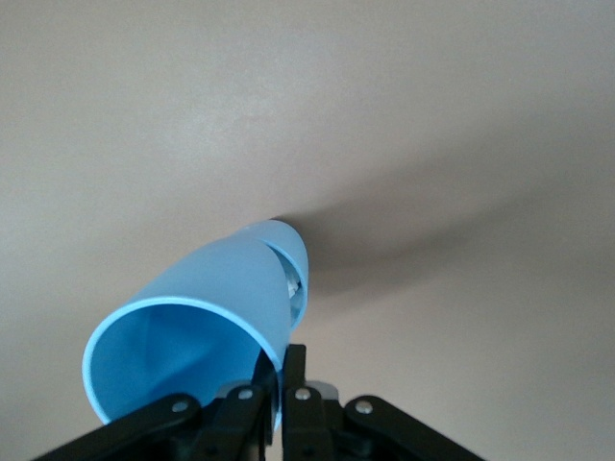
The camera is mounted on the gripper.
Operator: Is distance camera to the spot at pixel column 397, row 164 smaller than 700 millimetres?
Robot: Yes.
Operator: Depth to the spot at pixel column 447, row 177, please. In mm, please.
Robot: Roughly 318 millimetres.
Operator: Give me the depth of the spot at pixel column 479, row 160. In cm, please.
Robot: Roughly 31.3 centimetres.
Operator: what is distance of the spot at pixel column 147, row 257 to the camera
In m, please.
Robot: Roughly 0.358 metres.
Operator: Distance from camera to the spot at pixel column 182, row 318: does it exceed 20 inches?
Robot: No.
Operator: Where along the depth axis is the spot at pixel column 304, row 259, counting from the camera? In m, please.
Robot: Roughly 0.290 metres.
